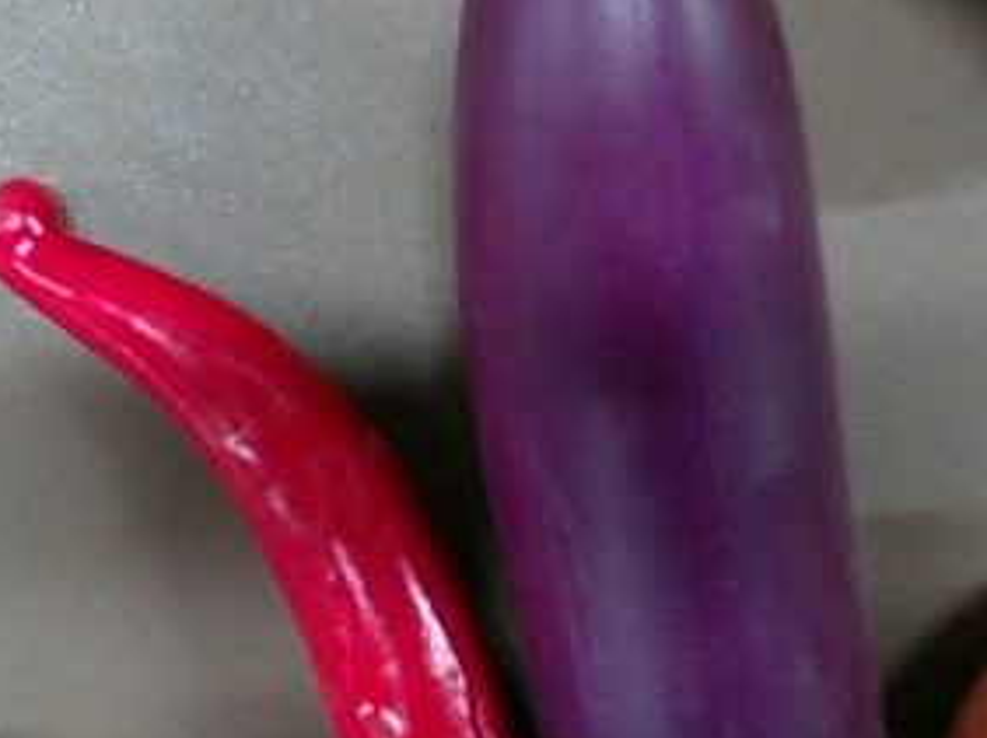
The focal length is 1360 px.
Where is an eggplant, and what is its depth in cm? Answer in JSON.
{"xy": [638, 341], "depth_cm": 13.8}
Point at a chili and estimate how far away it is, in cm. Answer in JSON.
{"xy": [309, 477], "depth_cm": 16.0}
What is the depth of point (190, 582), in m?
0.174
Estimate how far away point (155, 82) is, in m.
0.171
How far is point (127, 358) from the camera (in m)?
0.165
